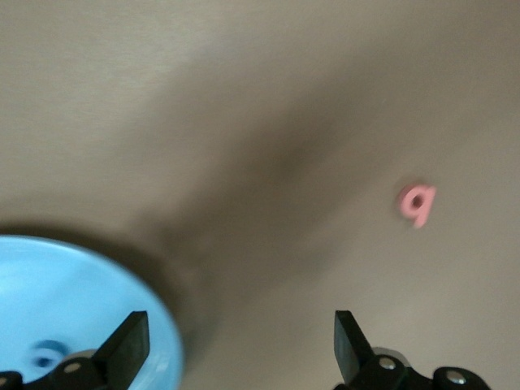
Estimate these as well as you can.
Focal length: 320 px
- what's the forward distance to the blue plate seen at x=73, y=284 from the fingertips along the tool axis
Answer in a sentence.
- Counting only the direction the gripper points, the blue plate seen at x=73, y=284 is ahead of the jaw tips by 5.0 cm.
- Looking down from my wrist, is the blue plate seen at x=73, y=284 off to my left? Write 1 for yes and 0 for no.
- 1
